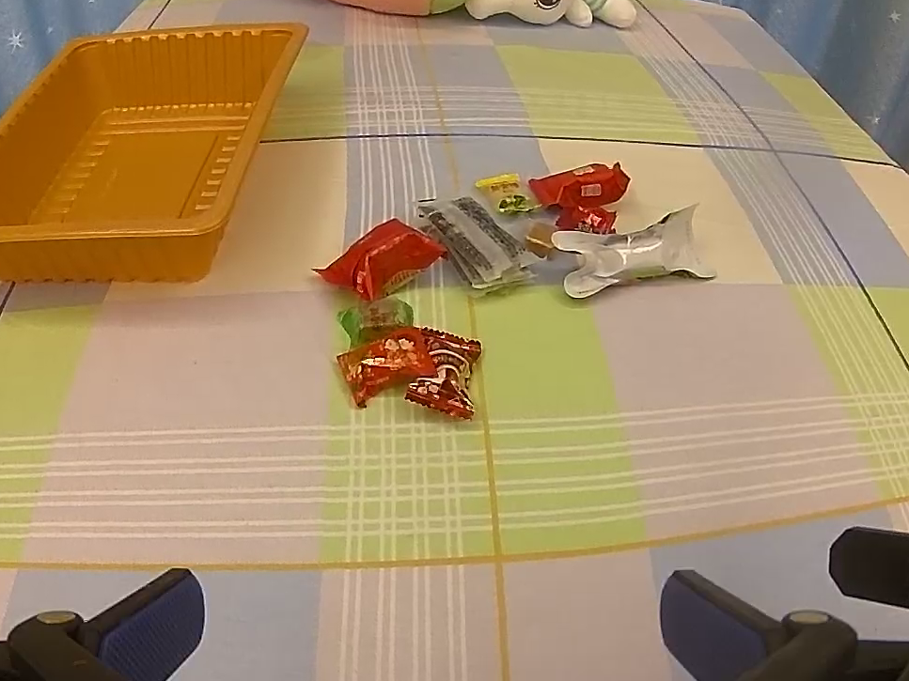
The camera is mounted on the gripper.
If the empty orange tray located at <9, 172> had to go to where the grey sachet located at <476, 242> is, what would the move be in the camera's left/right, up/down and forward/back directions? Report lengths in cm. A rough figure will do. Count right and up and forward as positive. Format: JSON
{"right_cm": 33, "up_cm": -7, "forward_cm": -1}
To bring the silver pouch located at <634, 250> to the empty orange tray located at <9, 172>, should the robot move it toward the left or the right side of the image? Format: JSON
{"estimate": "left"}
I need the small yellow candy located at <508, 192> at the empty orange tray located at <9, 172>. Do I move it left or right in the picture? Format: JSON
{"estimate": "left"}
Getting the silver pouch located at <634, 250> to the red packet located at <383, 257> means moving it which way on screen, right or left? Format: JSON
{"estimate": "left"}
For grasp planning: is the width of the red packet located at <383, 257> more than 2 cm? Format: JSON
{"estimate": true}
